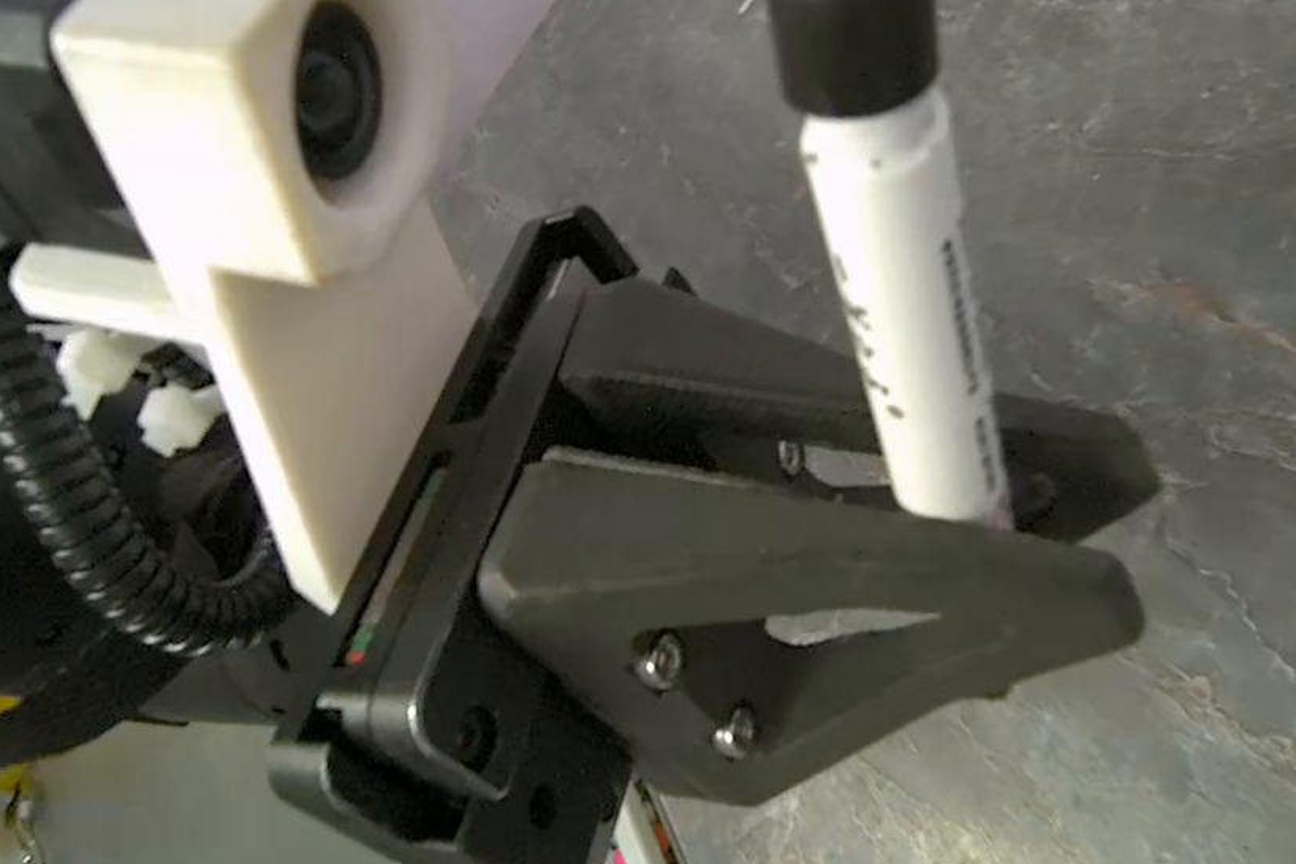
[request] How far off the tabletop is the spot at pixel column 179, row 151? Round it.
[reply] 27 centimeters
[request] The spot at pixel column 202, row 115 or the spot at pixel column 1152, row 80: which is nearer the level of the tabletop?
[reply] the spot at pixel column 1152, row 80
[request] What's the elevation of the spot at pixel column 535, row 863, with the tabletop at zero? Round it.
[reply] 19 centimeters
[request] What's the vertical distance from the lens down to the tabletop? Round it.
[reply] 30 centimeters
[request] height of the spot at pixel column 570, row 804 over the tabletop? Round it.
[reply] 18 centimeters
